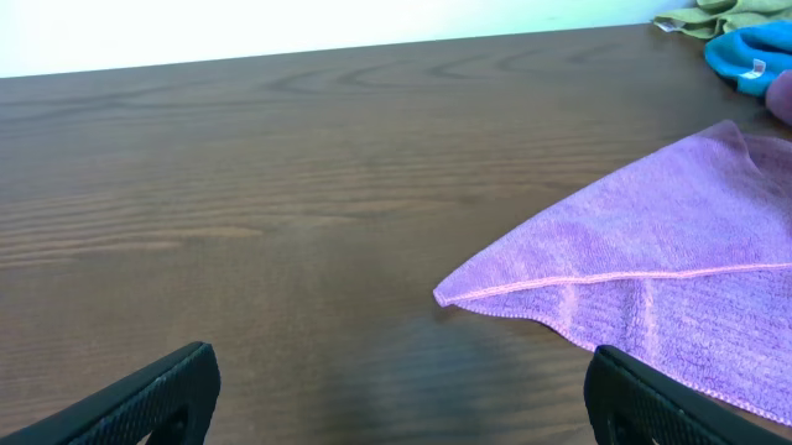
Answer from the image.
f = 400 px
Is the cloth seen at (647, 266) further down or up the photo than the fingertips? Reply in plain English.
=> The cloth seen at (647, 266) is further up in the photo.
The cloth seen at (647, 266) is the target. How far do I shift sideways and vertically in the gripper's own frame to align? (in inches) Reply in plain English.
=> The in-plane displacement from the gripper axis to the cloth seen at (647, 266) amounts to 7.1 in right and 3.2 in down.
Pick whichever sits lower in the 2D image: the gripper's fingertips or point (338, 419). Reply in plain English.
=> In the 2D image, point (338, 419) appears lower than the gripper's fingertips.
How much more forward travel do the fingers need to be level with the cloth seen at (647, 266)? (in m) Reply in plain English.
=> The approach depth from the fingertips to the cloth seen at (647, 266) is about 0.174 m.
